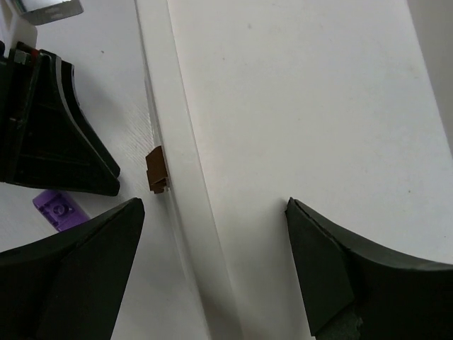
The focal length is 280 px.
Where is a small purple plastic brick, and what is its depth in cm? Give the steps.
Pixel: (57, 207)
Opposite edges: (48, 220), (71, 199)
Apparent size = √((71 − 48)² + (220 − 199)²) = 31 px
Real size ≈ 3.4 cm
Distance from the camera = focal length × real size / apparent size = 280 × 3.4 / 31 = 30.7 cm
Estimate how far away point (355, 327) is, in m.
0.076
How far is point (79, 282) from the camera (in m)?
0.087
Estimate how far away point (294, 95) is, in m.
0.163
